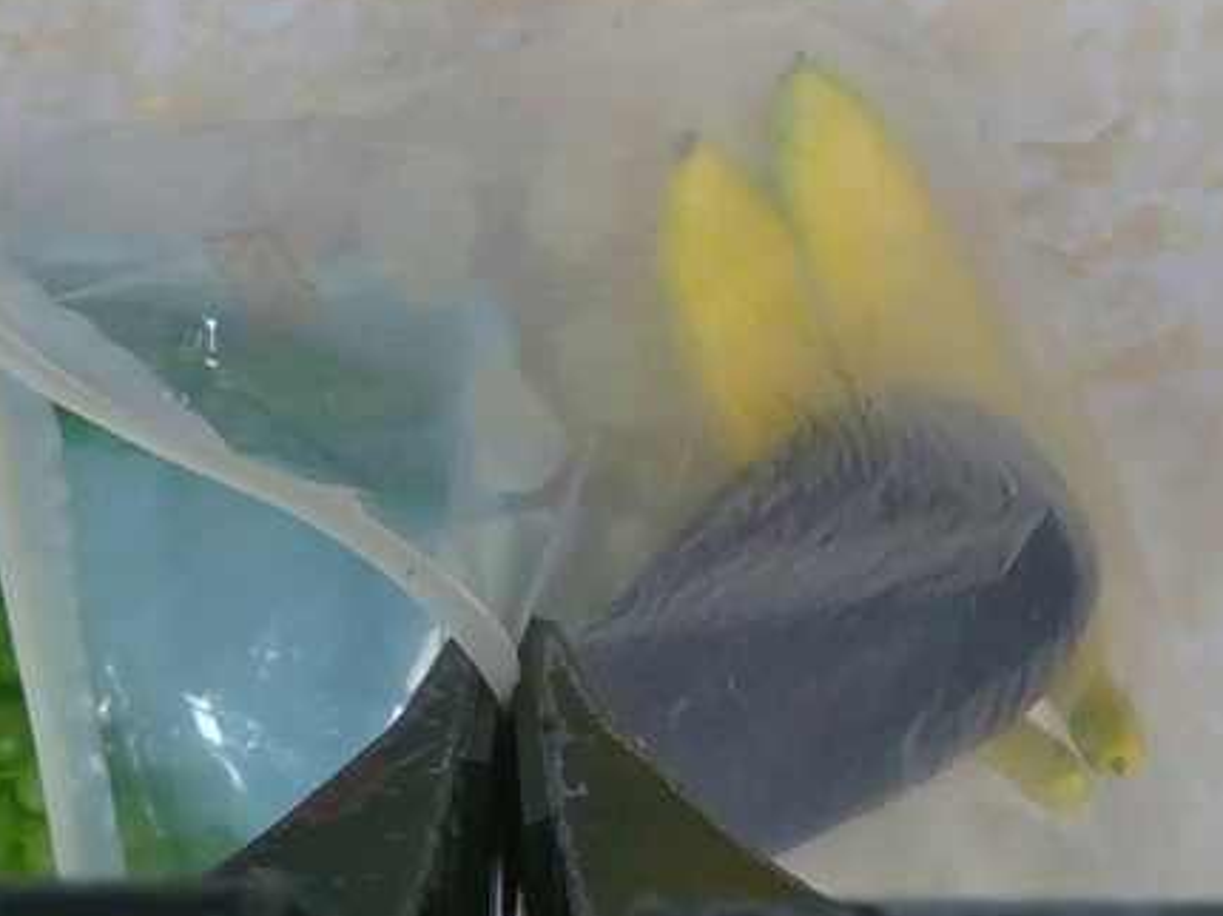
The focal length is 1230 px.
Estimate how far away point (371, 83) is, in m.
0.35
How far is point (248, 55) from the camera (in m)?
0.36
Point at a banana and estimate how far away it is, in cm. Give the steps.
Position in the image: (732, 260)
Edge pixels: (687, 140), (787, 434)
Size in pixels = √((787 − 687)² + (434 − 140)²) = 311 px
Physical size ≈ 8.4 cm
Distance from the camera = focal length × physical size / size in pixels = 1230 × 8.4 / 311 = 33.2 cm
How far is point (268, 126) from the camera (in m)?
0.36
